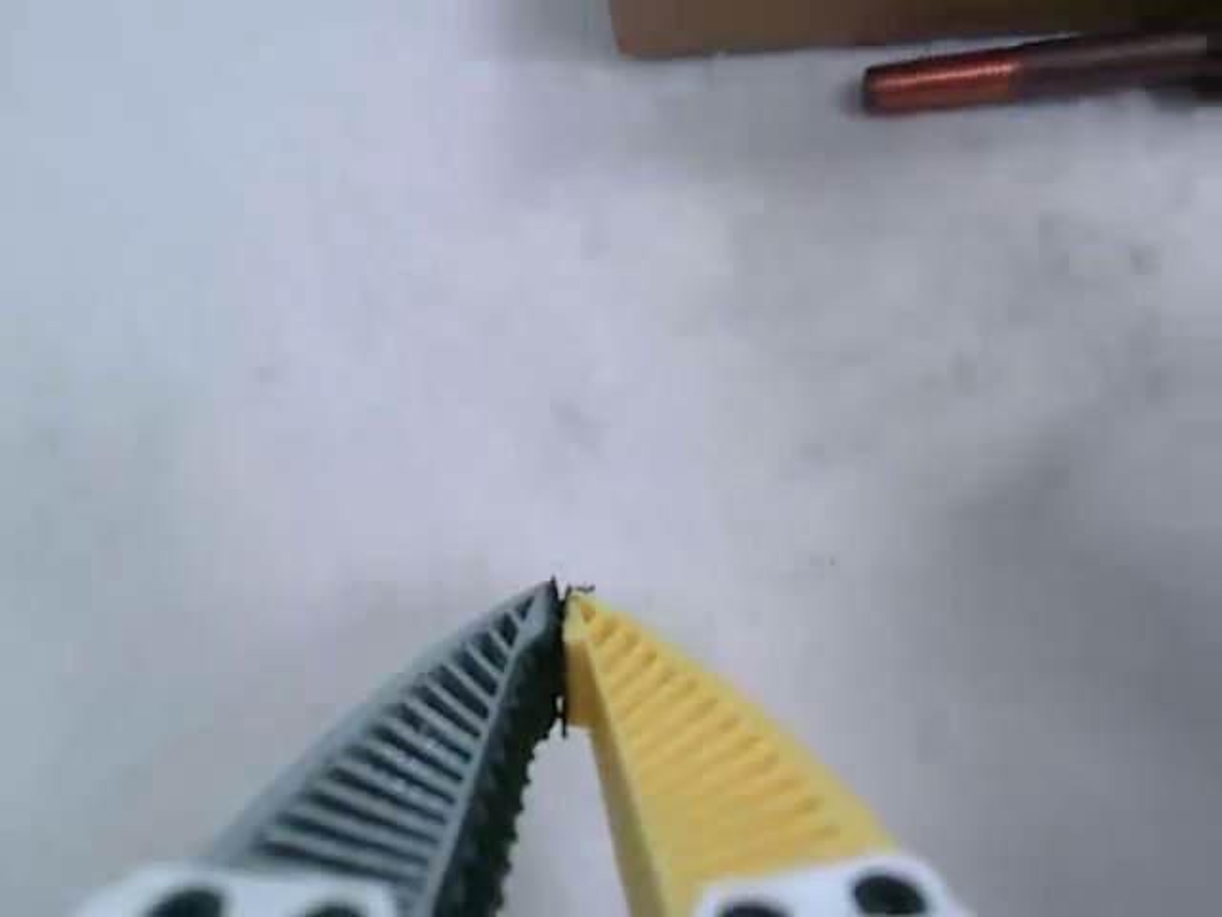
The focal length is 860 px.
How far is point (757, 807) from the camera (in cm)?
8.9
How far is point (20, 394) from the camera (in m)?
0.255
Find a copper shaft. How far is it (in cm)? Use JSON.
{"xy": [974, 79], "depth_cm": 21.0}
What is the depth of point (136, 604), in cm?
22.5
